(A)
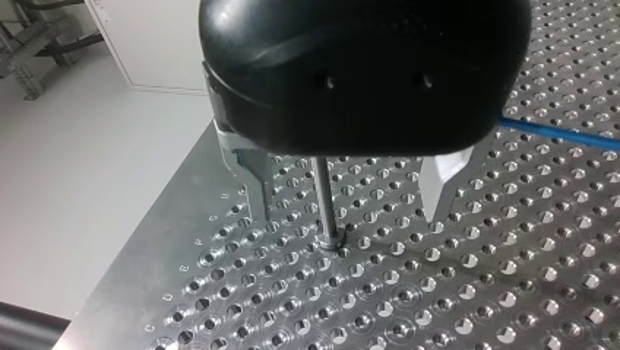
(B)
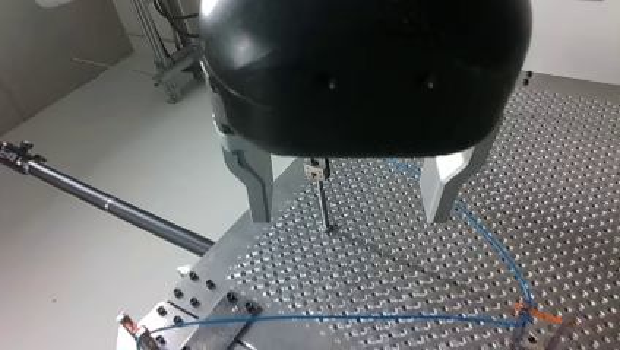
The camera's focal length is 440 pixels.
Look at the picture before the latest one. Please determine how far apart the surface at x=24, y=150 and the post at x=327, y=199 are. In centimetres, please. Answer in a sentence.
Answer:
The distance is about 168.0cm.
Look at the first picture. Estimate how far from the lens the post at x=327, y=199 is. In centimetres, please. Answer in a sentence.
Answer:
I'd say 24.4cm.
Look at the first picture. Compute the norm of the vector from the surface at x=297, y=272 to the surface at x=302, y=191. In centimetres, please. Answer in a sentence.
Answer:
It comes to 6.4cm.
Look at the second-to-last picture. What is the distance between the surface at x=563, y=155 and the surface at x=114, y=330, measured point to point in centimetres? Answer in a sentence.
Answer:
I get 29.8cm.
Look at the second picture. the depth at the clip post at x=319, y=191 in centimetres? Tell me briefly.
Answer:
58.3cm.
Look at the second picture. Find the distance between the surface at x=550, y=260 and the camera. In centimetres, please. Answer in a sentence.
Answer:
Its depth is about 55.1cm.
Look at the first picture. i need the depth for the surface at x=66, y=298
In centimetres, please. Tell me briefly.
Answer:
112.7cm.
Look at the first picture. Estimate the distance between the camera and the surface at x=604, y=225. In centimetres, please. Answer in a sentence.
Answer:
That's 25.5cm.
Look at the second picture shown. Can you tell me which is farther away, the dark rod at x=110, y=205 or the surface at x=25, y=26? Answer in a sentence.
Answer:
It's the surface at x=25, y=26.
